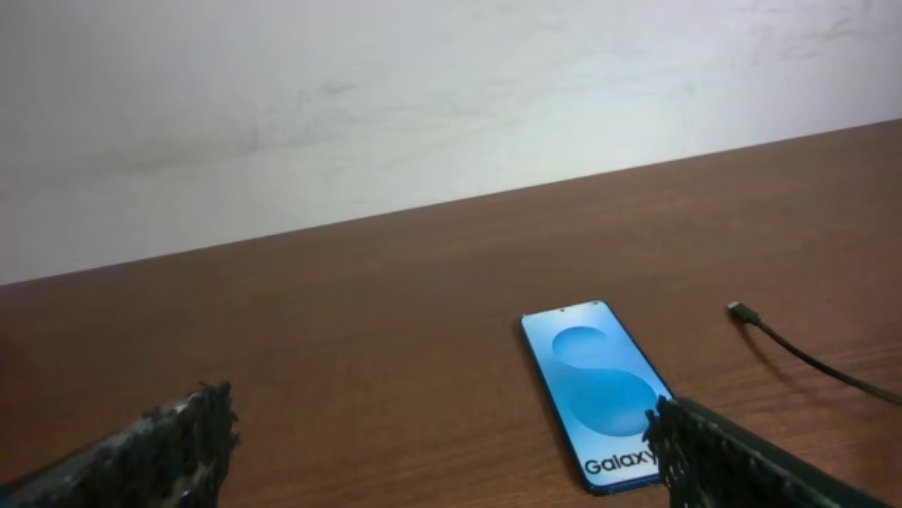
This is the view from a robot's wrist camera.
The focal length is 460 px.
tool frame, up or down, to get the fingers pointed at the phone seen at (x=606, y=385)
It's down in the gripper's frame.
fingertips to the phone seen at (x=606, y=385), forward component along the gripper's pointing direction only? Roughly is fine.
Around 17cm to go.
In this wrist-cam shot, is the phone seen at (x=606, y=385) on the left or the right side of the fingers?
The answer is right.
